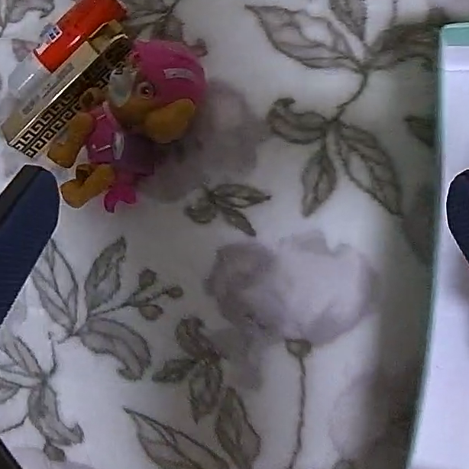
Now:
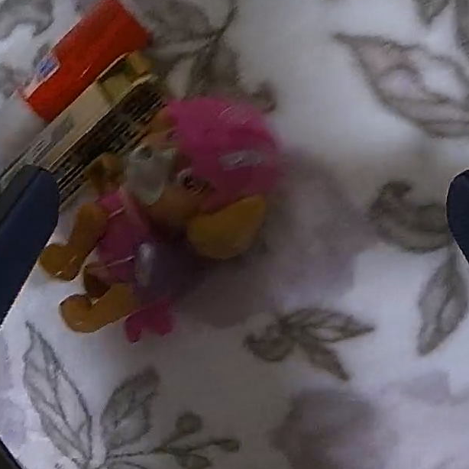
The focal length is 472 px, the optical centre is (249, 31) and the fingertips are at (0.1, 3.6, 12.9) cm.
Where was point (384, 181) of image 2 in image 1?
[276, 98]
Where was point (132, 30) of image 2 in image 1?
[113, 6]
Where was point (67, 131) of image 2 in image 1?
[67, 73]
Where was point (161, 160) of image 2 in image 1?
[129, 76]
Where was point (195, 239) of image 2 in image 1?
[149, 127]
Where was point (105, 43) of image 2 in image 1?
[94, 16]
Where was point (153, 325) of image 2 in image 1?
[123, 197]
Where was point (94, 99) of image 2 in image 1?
[86, 51]
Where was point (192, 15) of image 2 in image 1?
out of view
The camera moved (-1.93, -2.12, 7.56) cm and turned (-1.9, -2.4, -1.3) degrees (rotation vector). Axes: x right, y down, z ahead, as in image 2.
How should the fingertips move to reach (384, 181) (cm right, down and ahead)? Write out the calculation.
In image 1: (276, 98)
Lens distortion: too large to triangulate
Depth ≈ 12.7 cm
Right of the camera ≈ 3.9 cm
Down from the camera ≈ 4.3 cm
From the fingertips = (right, down, depth) − fingertips = (3.9, 4.3, 12.7) − (0.1, 3.6, 12.9) = (3.8, 0.7, -0.2) cm
Between the fingers? maybe
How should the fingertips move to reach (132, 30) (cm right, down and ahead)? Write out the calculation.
In image 1: (113, 6)
Lens distortion: small
With the camera's turn undone = (113, 6) rotated by (1.9, 2.4, 1.3) degrees = (135, -12)
Disparity in y = -12 − 30 = -42 px
Pixels from centre = -12 − 31 = -43 px
Depth = (focal length × move down − pixels from centre × move ahead) / disparity = (472 × (-2.12) − (-43) × 7.56) / (-42) = (-1000.64 − (-325.08)) / (-42) = -675.56 / (-42) = 16.1 cm
Right of the camera = (x − centre x) × depth / focal length = (132 − 249) × 16.1 / 472 = -4.0 cm
Down from the camera = (y − centre y) × depth / focal length = (30 − 31) × 16.1 / 472 = 0.0 cm
From the fingertips = (right, down, depth) − fingertips = (-4.0, 0.0, 16.1) − (0.1, 3.6, 12.9) = (-4.1, -3.6, 3.2) cm
Between the fingers? no
